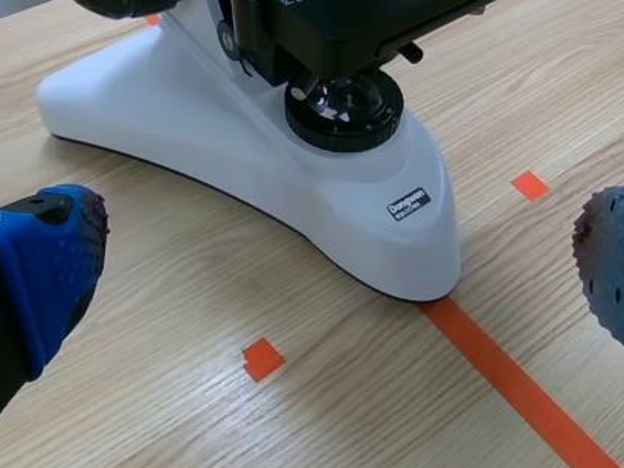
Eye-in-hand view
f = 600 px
3D dist the spot at pixel 409,285 to the spot at pixel 49,444 ... 199 mm
3D dist the spot at pixel 284,316 to the spot at pixel 574,374 ... 157 mm
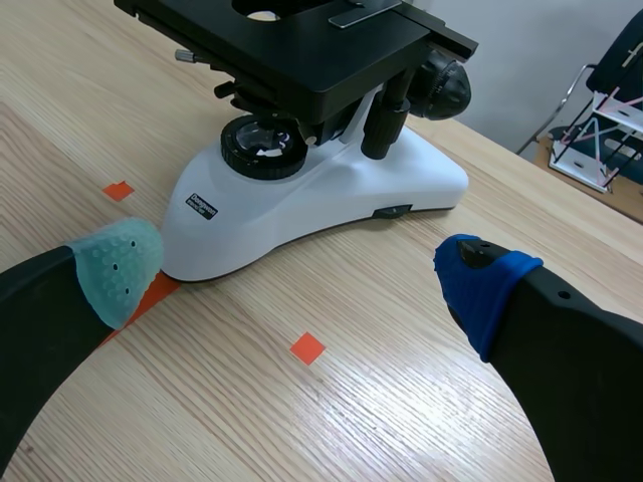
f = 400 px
3D dist the spot at pixel 521,381 to the spot at pixel 146,59 ... 525 mm
3D dist the spot at pixel 510,163 to the spot at pixel 143,170 ... 434 mm
